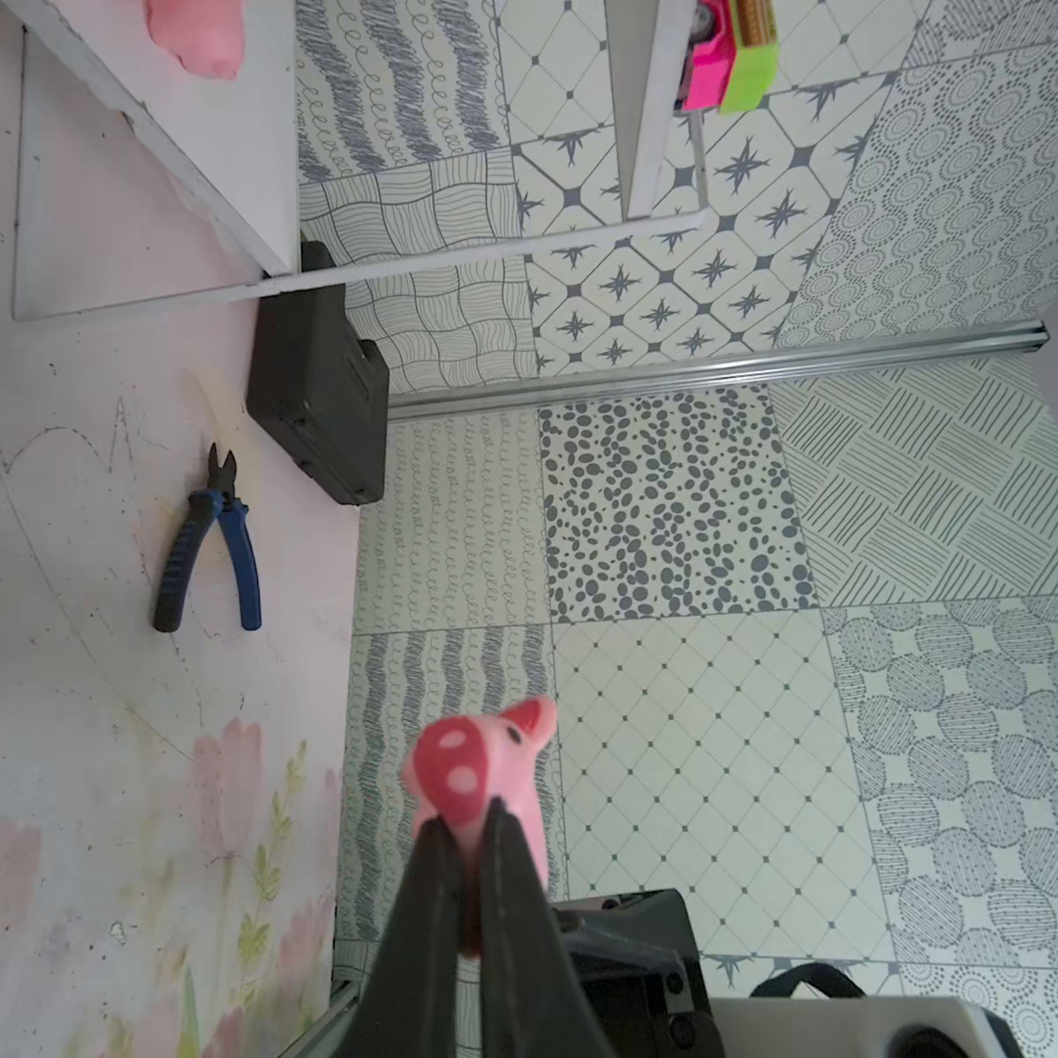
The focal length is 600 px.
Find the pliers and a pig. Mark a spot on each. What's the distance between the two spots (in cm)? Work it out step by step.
Pliers: at (217, 502), depth: about 46.5 cm
Pig: at (476, 752), depth: about 9.4 cm
Gap in the image plane: about 20.1 cm
Depth gap = 46.5 - 9.4 = 37.1 cm
Distance = sqrt(gap in the image plane^2 + depth gap^2) = sqrt(20.1^2 + 37.1^2) = 42.2 cm
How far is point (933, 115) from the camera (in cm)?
54.8
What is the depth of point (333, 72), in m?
0.51
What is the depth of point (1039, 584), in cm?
71.8
